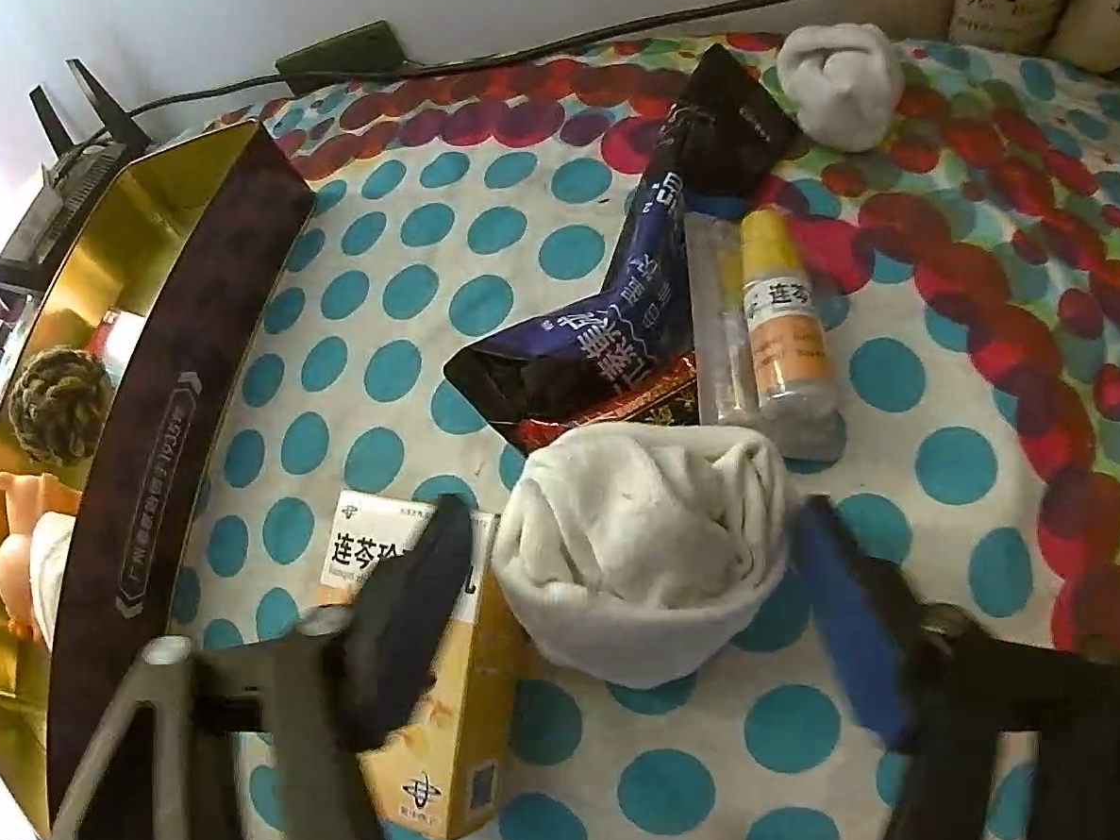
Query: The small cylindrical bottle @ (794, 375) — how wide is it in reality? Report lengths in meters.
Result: 0.019 meters
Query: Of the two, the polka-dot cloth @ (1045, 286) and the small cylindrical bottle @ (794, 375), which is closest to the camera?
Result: the small cylindrical bottle
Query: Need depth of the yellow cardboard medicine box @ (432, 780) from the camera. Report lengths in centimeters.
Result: 10.0 centimeters
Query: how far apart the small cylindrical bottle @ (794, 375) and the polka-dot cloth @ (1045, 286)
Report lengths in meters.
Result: 0.108 meters
